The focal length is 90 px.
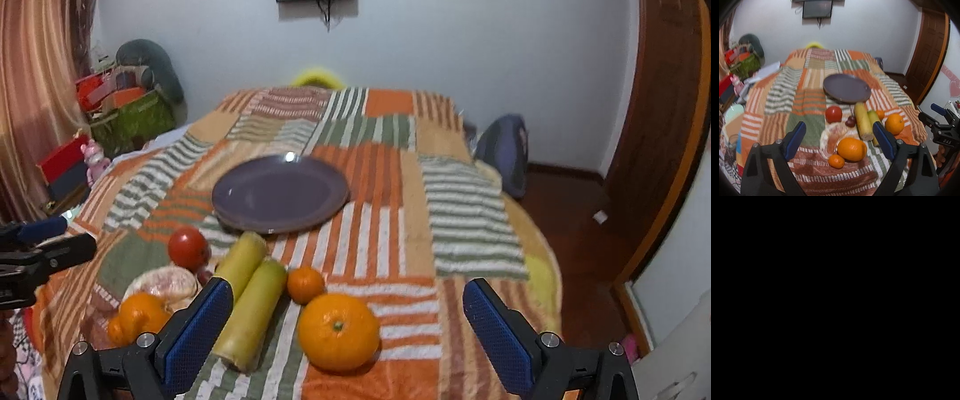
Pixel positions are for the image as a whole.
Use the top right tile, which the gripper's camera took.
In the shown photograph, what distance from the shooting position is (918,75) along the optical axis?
1427mm

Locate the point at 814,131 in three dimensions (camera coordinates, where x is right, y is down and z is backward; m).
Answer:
(-0.066, 0.088, -0.221)

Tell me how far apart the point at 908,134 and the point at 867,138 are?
0.581 feet

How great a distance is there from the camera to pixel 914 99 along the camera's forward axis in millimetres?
1348

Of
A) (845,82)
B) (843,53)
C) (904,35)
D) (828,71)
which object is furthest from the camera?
(904,35)

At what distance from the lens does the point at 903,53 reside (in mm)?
1512

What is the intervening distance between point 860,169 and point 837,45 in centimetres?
147.8

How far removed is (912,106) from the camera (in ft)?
1.193

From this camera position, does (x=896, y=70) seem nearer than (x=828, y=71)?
No

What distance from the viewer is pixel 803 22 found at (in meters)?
0.907

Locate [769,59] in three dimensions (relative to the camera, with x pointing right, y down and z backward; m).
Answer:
(-1.170, -0.627, -1.122)

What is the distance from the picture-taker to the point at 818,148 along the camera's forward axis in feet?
0.621

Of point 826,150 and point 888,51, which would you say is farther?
point 888,51

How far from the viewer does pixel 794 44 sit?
1.108 metres

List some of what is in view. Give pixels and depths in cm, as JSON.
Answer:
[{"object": "purple plate", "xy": [847, 87], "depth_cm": 37.4}, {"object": "bed", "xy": [812, 128], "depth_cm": 22.7}, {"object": "tomato", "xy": [834, 114], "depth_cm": 23.7}]

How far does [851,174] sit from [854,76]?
1.284 feet

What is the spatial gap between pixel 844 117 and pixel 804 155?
0.520 feet

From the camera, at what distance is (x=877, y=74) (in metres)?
0.541
